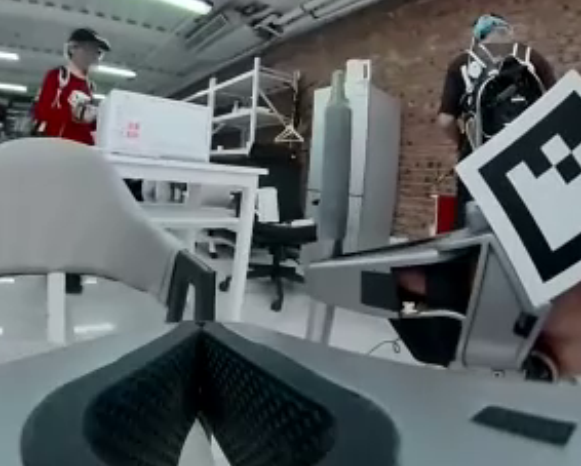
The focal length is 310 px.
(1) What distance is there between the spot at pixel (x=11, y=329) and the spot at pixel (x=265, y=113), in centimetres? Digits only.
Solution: 297.0
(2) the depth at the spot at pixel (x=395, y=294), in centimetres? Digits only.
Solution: 16.5
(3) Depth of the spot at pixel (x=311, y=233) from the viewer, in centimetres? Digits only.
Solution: 205.9
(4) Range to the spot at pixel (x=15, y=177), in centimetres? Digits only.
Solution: 41.8
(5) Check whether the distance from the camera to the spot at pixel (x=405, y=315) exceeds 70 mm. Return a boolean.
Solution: True
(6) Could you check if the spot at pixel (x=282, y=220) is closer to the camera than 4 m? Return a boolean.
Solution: True
